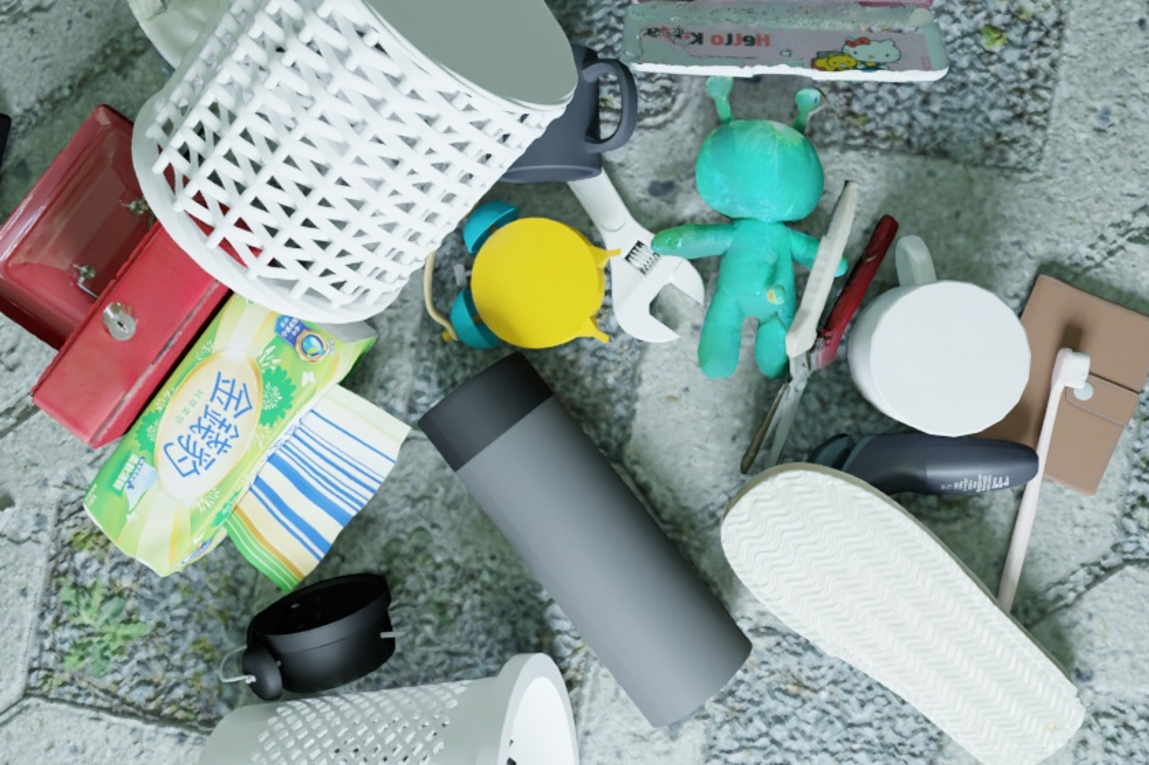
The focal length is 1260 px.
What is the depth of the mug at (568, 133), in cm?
79.3
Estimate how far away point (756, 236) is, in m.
0.764
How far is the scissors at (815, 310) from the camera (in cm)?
79.1
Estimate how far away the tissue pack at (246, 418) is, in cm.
81.5
